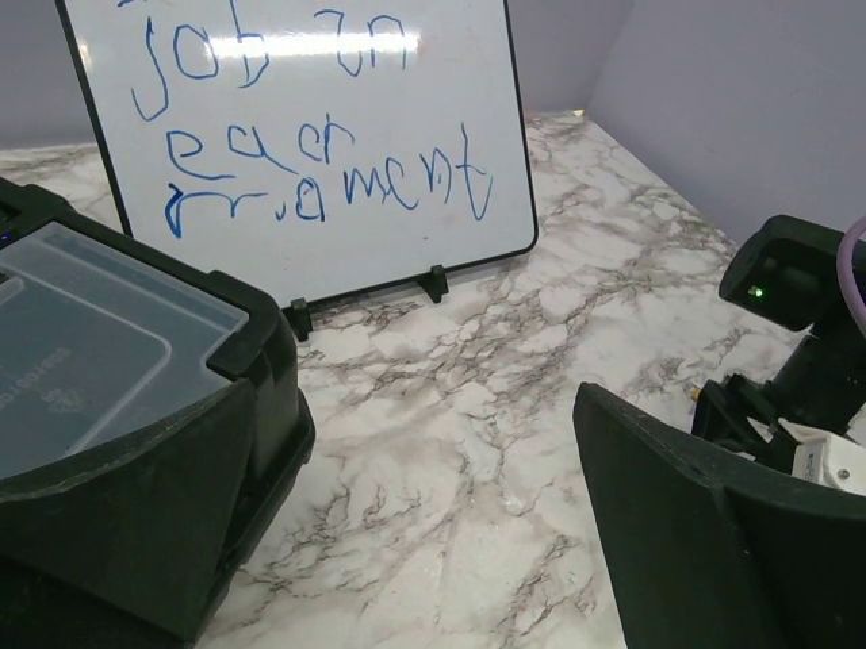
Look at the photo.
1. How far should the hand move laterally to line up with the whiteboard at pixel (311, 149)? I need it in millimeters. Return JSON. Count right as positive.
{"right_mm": -105}
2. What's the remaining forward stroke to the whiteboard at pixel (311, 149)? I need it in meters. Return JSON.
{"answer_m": 0.348}
